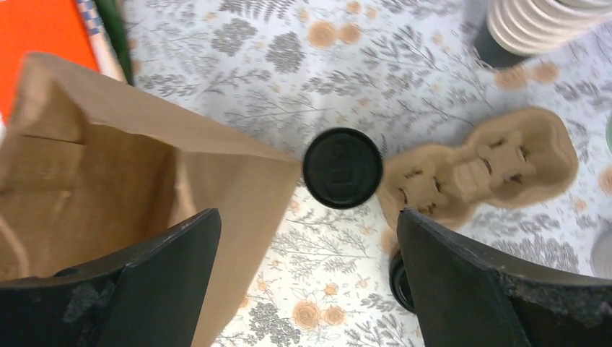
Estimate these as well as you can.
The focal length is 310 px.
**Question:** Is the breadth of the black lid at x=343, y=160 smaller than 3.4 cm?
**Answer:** no

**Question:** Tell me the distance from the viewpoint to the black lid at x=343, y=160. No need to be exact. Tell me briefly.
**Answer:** The camera is 33 cm from the black lid at x=343, y=160.

